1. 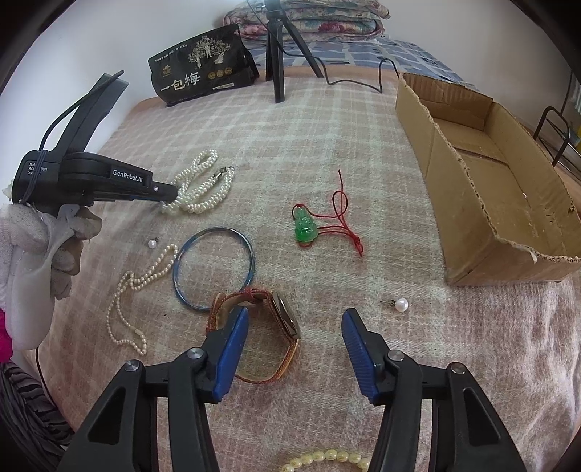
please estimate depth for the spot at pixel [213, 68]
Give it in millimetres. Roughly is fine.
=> 318 millimetres
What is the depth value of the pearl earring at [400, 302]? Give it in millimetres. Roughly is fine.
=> 130 millimetres
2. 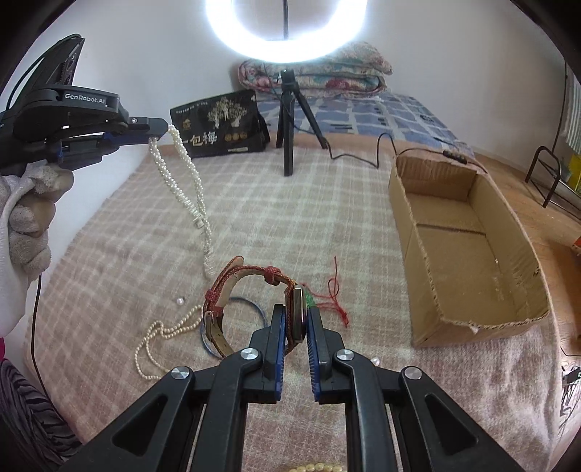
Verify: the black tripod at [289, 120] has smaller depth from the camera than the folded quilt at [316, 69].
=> yes
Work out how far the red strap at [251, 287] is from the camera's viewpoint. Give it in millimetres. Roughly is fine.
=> 239 millimetres
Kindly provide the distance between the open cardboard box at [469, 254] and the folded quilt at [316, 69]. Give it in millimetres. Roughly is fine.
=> 1046 millimetres
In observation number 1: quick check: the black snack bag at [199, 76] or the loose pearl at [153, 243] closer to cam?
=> the loose pearl
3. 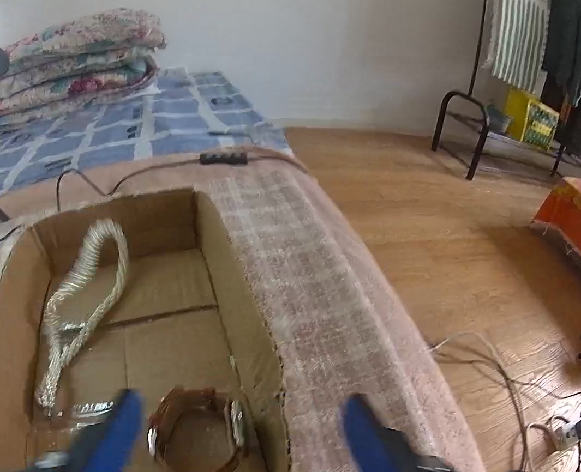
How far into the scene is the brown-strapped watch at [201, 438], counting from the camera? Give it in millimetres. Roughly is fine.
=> 165 millimetres
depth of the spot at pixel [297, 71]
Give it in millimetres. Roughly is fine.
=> 1515 millimetres
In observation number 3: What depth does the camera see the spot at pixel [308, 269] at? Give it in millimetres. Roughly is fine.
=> 298 millimetres
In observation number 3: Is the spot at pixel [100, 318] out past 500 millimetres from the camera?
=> no
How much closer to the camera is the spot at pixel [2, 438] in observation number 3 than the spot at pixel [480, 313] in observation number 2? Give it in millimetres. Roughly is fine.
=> 62 millimetres
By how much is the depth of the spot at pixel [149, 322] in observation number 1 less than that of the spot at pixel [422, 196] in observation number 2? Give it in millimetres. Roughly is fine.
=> 160 millimetres
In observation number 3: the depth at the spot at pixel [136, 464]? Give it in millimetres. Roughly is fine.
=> 145 millimetres
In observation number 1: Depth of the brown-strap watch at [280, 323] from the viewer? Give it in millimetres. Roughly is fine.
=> 132 millimetres
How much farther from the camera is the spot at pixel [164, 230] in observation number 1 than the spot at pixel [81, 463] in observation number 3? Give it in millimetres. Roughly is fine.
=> 137 millimetres
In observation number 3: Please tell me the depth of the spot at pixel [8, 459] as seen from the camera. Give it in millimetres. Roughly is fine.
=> 108 millimetres
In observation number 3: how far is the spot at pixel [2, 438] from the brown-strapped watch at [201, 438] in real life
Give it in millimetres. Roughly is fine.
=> 127 millimetres
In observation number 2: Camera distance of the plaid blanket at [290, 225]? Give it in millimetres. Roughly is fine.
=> 297 millimetres
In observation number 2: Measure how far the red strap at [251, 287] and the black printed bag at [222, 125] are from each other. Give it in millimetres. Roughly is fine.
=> 396 millimetres
